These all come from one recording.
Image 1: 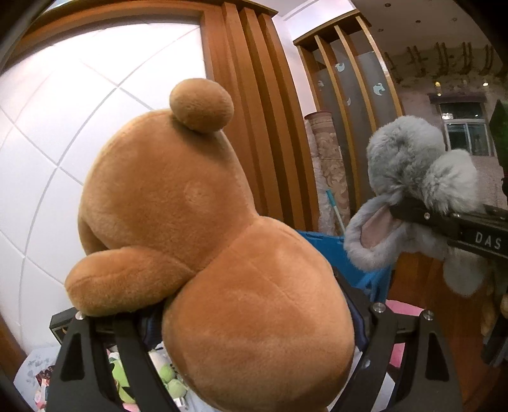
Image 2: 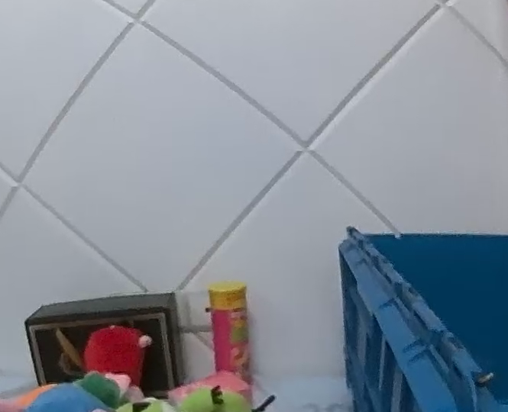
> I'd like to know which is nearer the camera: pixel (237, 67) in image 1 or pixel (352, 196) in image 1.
Pixel (237, 67) in image 1 is closest.
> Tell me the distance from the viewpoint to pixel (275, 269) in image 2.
Depth: 0.907 m.
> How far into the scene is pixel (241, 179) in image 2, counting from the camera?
It's 0.901 m away.
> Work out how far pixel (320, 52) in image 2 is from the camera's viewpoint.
Its depth is about 0.869 m.
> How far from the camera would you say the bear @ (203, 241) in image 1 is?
The bear @ (203, 241) in image 1 sits about 0.076 m away.
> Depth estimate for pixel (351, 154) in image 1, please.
1.213 m, roughly.
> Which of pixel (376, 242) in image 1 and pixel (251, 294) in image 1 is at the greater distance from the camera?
That's pixel (376, 242) in image 1.
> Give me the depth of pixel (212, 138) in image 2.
Close to 0.899 m.
